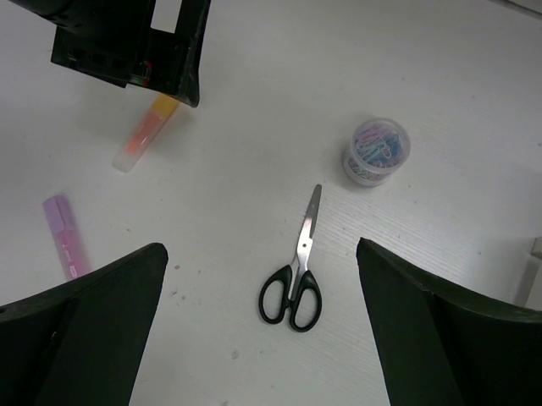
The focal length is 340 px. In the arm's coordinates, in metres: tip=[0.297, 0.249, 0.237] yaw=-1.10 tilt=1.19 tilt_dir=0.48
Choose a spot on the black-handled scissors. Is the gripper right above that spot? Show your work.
Black-handled scissors: at (300, 281)
Where the gripper would land: (272, 285)
Error right in the picture ≈ 0.029 m
Error up in the picture ≈ 0.003 m
Picture right, in the arm's axes = (cos(yaw), sin(yaw)) = (cos(-1.10), sin(-1.10)) = (0.454, -0.891)
Picture up, in the arm's axes = (-sin(yaw), cos(yaw)) = (0.891, 0.454)
Move = error right * picture right + error up * picture up = 0.029 * (0.454, -0.891) + 0.003 * (0.891, 0.454) = (0.016, -0.024) m
Target = tip + move = (0.297, 0.249) + (0.016, -0.024) = (0.313, 0.225) m
Length of the move = sqrt(0.016^2 + (-0.024)^2) = 0.029 m
Lined up (within 0.02 m)? 0.029 >= 0.02, so no
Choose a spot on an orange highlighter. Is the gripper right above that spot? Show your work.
Orange highlighter: at (164, 105)
Where the gripper would land: (272, 285)
Error right in the picture ≈ -0.123 m
Error up in the picture ≈ 0.203 m
Picture right, in the arm's axes = (cos(yaw), sin(yaw)) = (cos(-1.10), sin(-1.10)) = (0.454, -0.891)
Picture up, in the arm's axes = (-sin(yaw), cos(yaw)) = (0.891, 0.454)
Move = error right * picture right + error up * picture up = -0.123 * (0.454, -0.891) + 0.203 * (0.891, 0.454) = (0.125, 0.202) m
Target = tip + move = (0.297, 0.249) + (0.125, 0.202) = (0.422, 0.451) m
Length of the move = sqrt(0.125^2 + 0.202^2) = 0.238 m
Lined up (within 0.02 m)? 0.238 >= 0.02, so no
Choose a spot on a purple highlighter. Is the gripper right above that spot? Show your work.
Purple highlighter: at (57, 209)
Where the gripper would land: (272, 285)
Error right in the picture ≈ -0.233 m
Error up in the picture ≈ 0.080 m
Picture right, in the arm's axes = (cos(yaw), sin(yaw)) = (cos(-1.10), sin(-1.10)) = (0.454, -0.891)
Picture up, in the arm's axes = (-sin(yaw), cos(yaw)) = (0.891, 0.454)
Move = error right * picture right + error up * picture up = -0.233 * (0.454, -0.891) + 0.080 * (0.891, 0.454) = (-0.035, 0.244) m
Target = tip + move = (0.297, 0.249) + (-0.035, 0.244) = (0.262, 0.493) m
Length of the move = sqrt((-0.035)^2 + 0.244^2) = 0.246 m
Lined up (within 0.02 m)? 0.246 >= 0.02, so no
